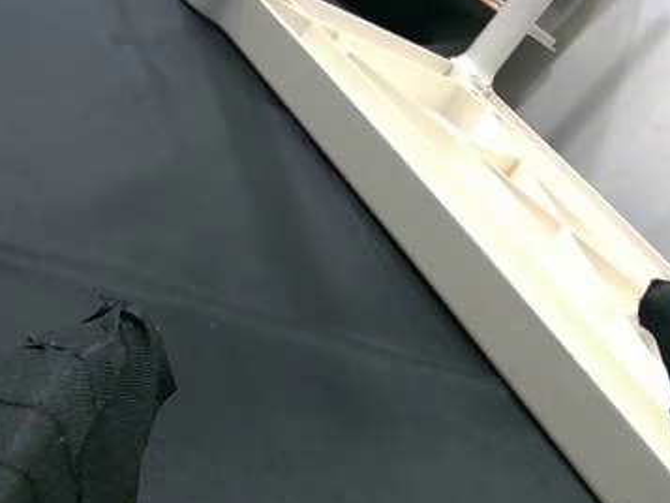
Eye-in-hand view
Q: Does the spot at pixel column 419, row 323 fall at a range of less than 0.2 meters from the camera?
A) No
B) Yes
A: A
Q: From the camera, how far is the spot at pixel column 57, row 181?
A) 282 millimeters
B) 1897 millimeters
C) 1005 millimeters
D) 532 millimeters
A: A
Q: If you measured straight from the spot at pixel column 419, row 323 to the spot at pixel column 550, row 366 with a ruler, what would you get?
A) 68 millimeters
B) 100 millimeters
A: A
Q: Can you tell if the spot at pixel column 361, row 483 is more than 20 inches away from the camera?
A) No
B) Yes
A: A
